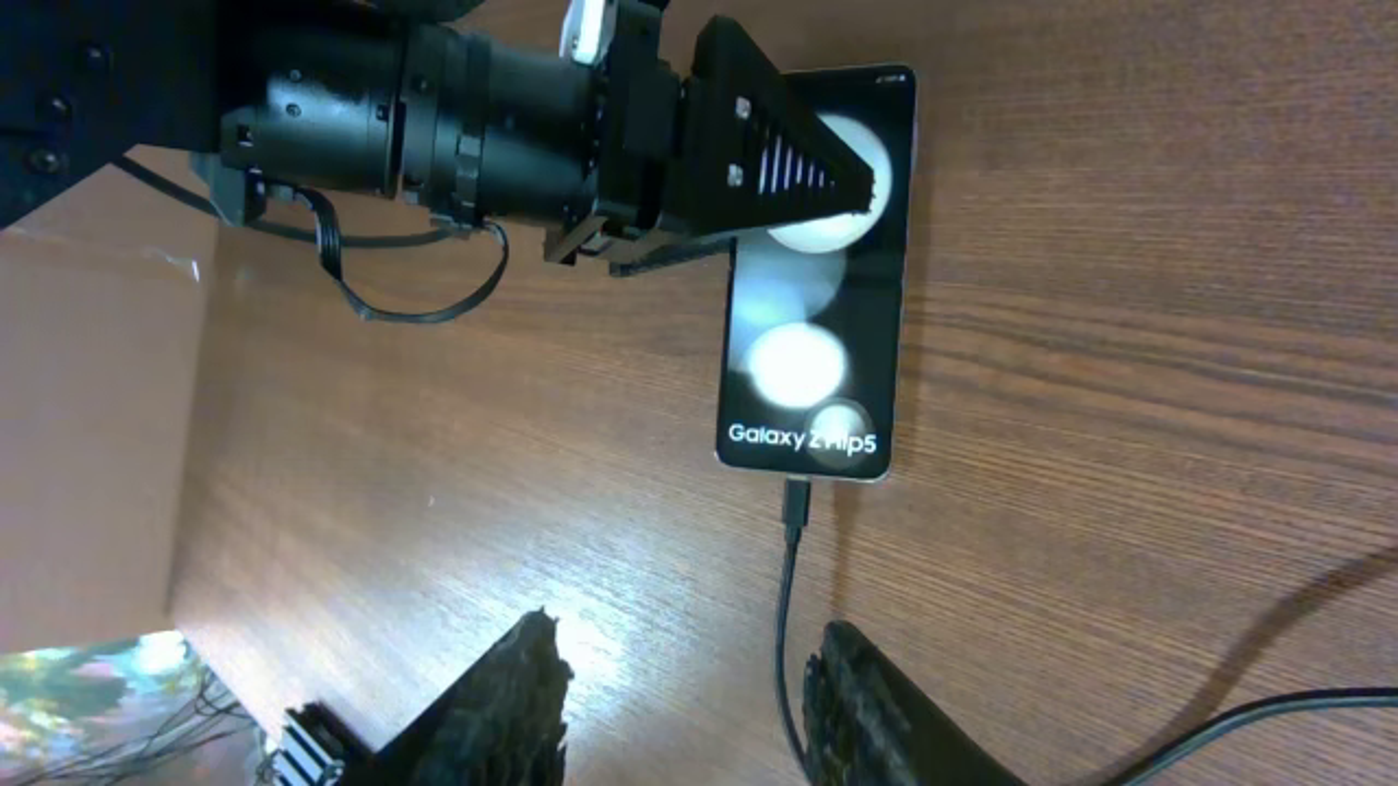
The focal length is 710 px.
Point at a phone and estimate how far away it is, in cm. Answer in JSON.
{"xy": [809, 385], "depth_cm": 28.6}
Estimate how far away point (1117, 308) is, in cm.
23.6
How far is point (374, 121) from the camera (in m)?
0.193
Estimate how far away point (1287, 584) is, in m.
0.204
